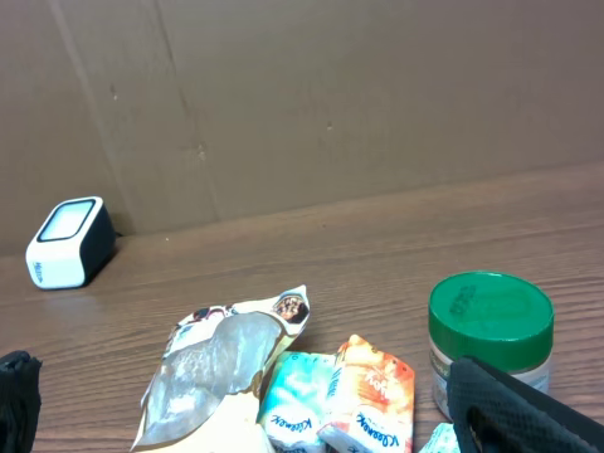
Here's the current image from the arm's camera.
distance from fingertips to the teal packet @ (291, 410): 0.21 meters
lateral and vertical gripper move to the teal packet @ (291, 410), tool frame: 0.03 meters right, 0.16 meters down
